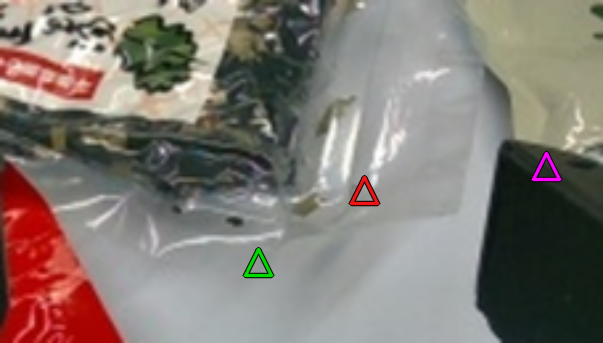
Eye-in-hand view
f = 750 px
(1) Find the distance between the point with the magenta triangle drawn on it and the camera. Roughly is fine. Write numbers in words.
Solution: ten centimetres
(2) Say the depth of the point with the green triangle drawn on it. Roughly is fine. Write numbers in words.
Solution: twenty-one centimetres
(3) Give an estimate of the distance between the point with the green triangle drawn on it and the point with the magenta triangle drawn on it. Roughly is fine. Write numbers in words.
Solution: twelve centimetres
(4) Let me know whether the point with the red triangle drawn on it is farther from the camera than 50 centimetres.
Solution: no
